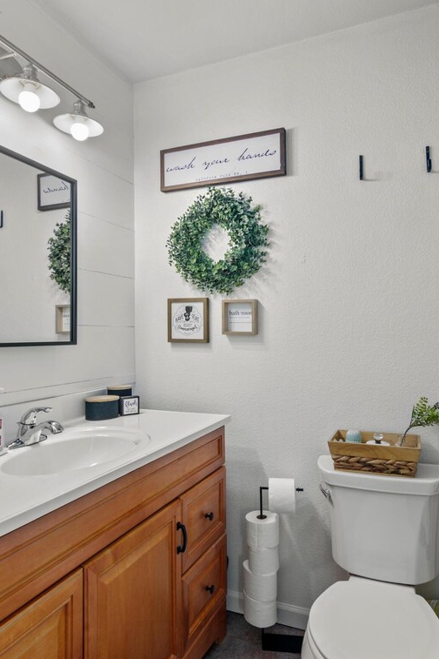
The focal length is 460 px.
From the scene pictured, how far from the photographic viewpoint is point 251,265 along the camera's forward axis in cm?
203

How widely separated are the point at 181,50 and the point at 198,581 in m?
2.19

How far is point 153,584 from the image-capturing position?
1.34 metres

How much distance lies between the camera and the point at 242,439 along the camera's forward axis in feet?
6.81

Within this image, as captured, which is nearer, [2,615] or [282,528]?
[2,615]

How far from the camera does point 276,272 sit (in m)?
2.03

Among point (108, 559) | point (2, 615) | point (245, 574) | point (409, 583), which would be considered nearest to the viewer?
point (2, 615)

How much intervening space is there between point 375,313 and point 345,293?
0.48ft

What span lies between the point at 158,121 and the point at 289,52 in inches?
26.4

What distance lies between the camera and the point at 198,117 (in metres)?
2.20

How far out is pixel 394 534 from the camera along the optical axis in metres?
1.57

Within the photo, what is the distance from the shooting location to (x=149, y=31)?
1.95 meters

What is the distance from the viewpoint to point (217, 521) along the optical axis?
5.98 feet

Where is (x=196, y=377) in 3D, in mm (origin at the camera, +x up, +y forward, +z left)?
(-230, 2158, 112)

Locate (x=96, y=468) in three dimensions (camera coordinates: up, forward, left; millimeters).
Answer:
(-362, 1162, 320)

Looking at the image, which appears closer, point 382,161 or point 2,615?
point 2,615

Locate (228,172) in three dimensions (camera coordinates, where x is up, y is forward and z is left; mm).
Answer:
(706, 2118, -39)

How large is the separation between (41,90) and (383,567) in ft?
6.64

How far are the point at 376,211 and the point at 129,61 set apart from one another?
4.30ft

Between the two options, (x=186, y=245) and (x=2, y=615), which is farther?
(x=186, y=245)

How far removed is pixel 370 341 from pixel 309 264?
1.37ft

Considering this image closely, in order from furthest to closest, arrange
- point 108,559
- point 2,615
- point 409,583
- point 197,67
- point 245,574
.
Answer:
point 197,67
point 245,574
point 409,583
point 108,559
point 2,615

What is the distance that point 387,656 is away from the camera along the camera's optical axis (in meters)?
1.13
